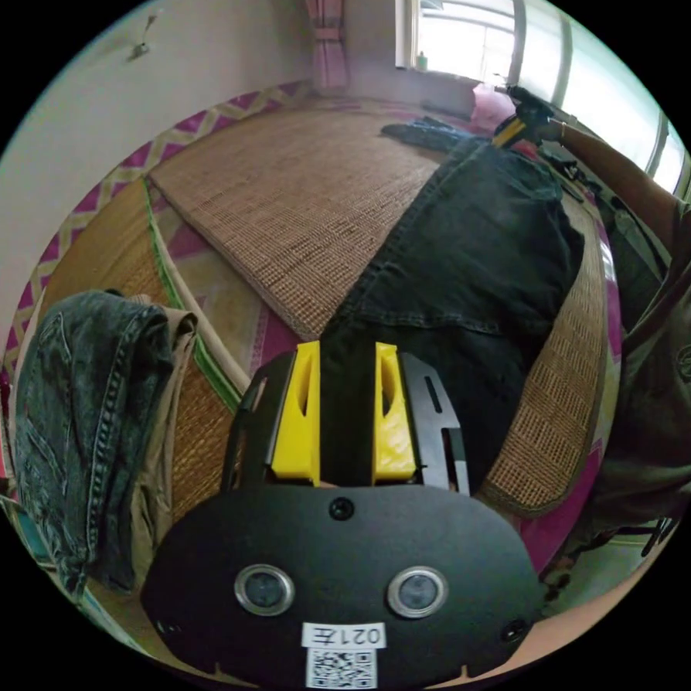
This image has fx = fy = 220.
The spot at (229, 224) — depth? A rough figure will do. 0.41 m, roughly.
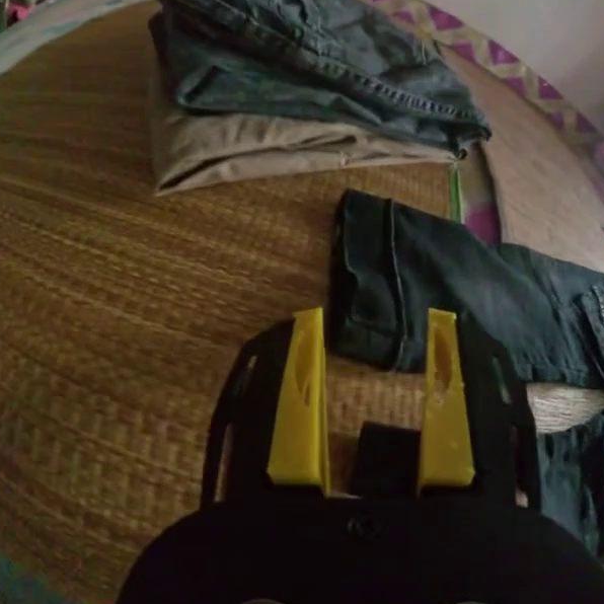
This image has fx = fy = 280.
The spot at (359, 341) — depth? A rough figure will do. 0.25 m, roughly.
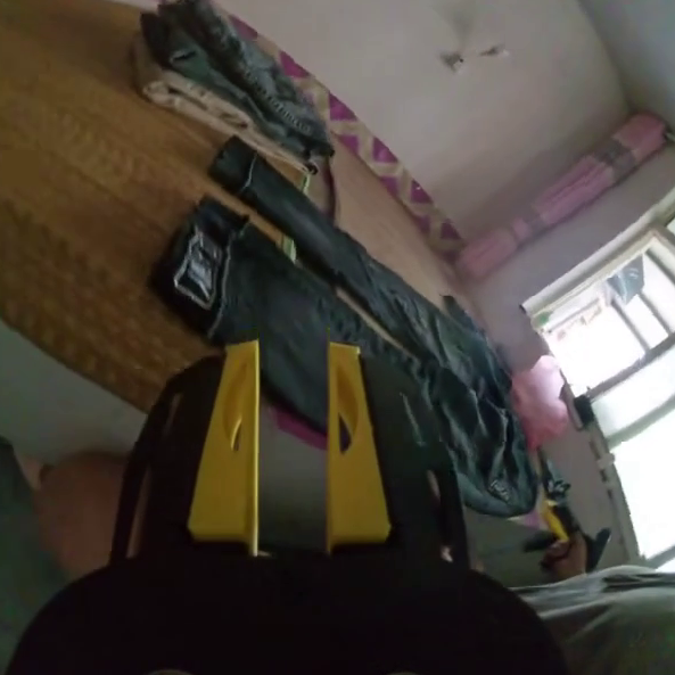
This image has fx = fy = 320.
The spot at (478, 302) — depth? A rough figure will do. 2.71 m, roughly.
